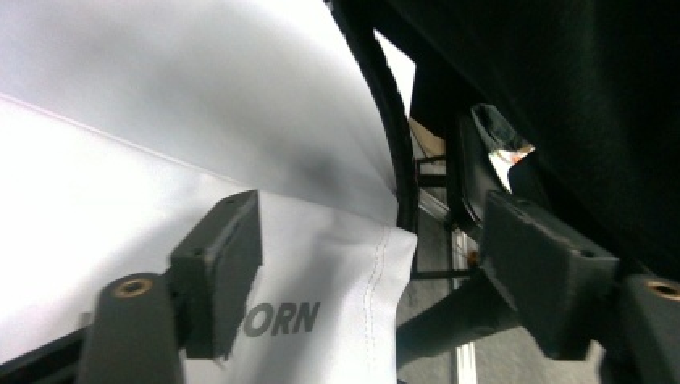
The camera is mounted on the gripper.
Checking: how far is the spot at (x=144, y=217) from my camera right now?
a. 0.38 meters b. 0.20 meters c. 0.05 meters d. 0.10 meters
d.
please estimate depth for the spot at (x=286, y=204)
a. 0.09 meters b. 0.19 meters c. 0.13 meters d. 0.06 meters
c.
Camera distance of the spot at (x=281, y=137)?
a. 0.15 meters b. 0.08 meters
a.
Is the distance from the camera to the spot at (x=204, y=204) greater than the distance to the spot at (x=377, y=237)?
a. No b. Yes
a.
